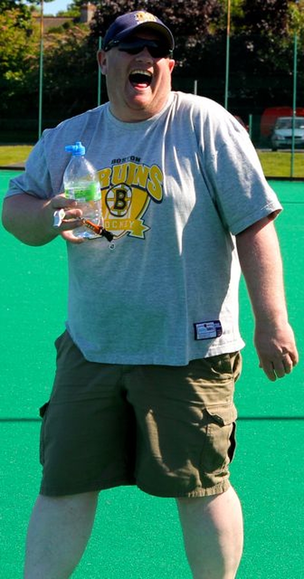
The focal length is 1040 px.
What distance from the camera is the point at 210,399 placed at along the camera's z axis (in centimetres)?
307

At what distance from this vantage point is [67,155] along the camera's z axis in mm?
3145

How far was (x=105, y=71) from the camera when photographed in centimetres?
317

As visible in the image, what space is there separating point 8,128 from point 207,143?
25767mm

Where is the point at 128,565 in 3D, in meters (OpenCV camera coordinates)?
(-0.08, 1.00, 3.76)

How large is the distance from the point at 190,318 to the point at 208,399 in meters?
0.25

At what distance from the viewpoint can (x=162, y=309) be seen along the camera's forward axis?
3.03 meters

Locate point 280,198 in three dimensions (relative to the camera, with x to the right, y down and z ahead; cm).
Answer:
(226, -160, 1823)

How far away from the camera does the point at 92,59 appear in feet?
109

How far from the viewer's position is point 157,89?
3.04 m

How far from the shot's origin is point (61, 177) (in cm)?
318

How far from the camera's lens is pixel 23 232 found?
321 centimetres

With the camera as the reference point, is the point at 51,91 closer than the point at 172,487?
No

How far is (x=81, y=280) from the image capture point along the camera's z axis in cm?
313

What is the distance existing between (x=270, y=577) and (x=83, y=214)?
153 centimetres

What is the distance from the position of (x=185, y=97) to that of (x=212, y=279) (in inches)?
21.8

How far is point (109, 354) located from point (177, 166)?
588mm

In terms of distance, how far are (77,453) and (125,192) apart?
780mm

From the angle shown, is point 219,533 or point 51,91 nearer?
point 219,533

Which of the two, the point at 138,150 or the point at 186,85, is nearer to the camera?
the point at 138,150

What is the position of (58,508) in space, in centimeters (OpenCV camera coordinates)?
(-27, 64, 306)
